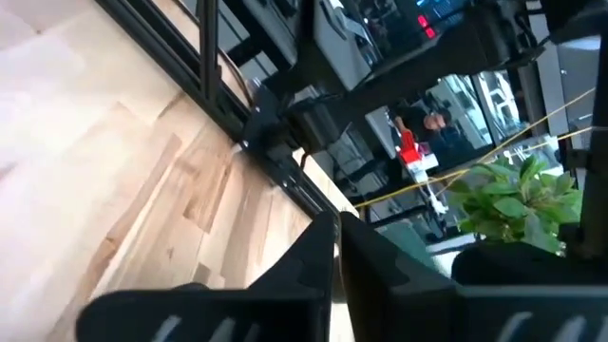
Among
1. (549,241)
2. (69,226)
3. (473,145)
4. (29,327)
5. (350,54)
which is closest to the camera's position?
(29,327)

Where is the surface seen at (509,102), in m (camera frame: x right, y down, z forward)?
(2.498, -0.876, 3.834)

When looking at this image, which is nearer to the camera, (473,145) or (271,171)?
(271,171)

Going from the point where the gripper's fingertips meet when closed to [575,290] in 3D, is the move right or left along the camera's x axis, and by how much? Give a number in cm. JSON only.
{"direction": "right", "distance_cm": 2.1}

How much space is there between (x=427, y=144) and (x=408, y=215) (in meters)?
1.100

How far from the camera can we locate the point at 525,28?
1.098 feet

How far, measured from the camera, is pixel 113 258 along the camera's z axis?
28.0 cm

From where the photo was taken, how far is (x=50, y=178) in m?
0.263

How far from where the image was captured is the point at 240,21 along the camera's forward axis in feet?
2.317

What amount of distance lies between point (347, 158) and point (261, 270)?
3.059 meters

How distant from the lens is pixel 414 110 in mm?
3174

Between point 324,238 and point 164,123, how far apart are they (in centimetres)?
38.1

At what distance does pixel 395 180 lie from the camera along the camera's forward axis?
3.063 meters

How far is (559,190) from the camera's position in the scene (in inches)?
14.91

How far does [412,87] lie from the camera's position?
1.374 feet

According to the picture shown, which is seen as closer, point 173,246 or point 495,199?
point 173,246

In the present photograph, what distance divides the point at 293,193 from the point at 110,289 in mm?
365

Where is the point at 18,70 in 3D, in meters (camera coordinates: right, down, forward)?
(-0.262, -0.091, 0.275)

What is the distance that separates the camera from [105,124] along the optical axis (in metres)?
0.327

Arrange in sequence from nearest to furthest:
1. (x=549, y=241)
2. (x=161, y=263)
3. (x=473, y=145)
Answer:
1. (x=161, y=263)
2. (x=549, y=241)
3. (x=473, y=145)

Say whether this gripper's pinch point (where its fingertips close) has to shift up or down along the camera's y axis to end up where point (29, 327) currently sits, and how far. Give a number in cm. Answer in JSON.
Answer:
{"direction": "down", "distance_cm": 9.0}

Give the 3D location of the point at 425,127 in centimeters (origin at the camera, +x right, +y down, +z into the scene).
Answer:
(114.3, -44.0, 306.0)

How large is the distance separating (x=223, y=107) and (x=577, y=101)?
452.3cm

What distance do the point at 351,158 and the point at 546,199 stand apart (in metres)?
3.069

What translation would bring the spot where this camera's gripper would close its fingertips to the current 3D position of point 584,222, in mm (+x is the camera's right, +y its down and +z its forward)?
(142, 10, 61)

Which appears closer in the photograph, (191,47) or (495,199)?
(495,199)

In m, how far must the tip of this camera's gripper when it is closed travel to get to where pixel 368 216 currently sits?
3.723
